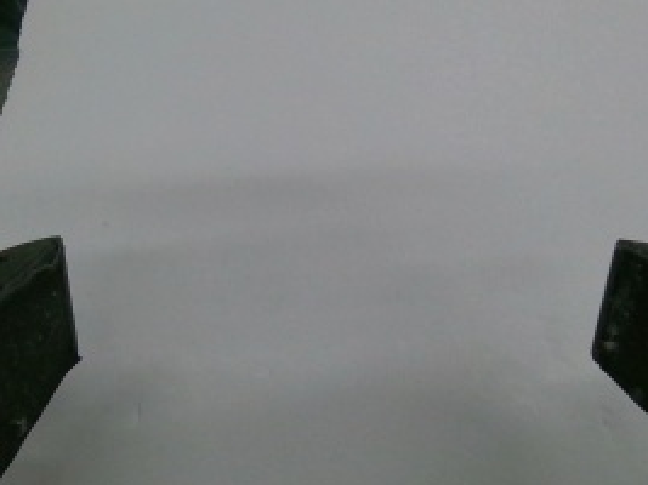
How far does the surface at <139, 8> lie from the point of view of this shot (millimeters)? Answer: Approx. 191 mm
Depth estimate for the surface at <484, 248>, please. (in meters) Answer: Approx. 0.145 m
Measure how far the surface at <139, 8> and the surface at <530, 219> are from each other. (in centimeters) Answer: Approx. 15.4 cm
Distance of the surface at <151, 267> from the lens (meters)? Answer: Approx. 0.135 m
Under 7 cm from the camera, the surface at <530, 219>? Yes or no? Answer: No
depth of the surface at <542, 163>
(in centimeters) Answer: Approx. 16.3 cm
